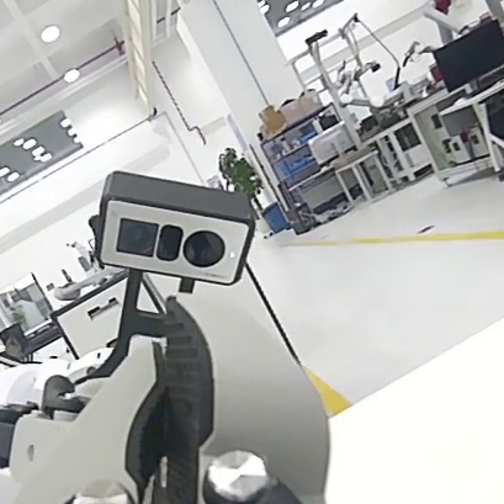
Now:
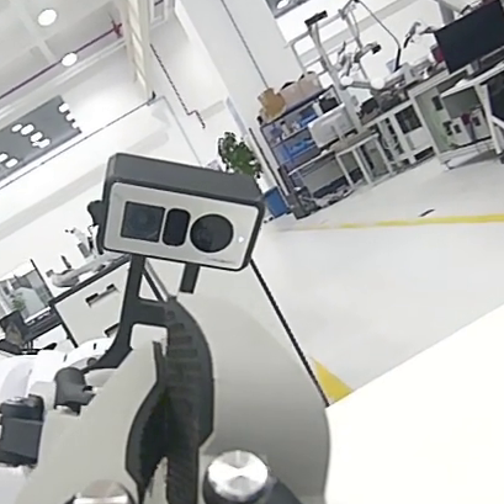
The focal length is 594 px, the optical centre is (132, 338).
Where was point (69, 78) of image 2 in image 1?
[71, 93]
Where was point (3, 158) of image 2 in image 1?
[4, 172]
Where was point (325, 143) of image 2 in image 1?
[325, 160]
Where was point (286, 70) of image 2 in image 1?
[286, 88]
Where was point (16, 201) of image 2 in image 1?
[18, 214]
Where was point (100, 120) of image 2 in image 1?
[102, 135]
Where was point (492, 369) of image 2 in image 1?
[489, 385]
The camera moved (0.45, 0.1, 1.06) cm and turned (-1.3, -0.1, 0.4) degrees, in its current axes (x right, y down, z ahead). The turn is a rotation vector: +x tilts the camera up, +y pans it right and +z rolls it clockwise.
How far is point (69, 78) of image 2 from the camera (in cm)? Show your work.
Match in image 1: (71, 93)
Lens distortion: small
With the camera's turn undone = (71, 93) rotated by (1.3, 0.1, -0.4) degrees = (70, 78)
Parallax in x = 70 - 69 = 1 px, too small to triangulate
Estimated depth ~ 619.3 cm
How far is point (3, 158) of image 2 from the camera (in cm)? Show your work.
Match in image 1: (4, 172)
Lens distortion: small
With the camera's turn undone = (4, 172) rotated by (1.3, 0.1, -0.4) degrees = (3, 158)
Parallax in x = 3 - 3 = 0 px, too small to triangulate
Estimated depth ~ 625.1 cm
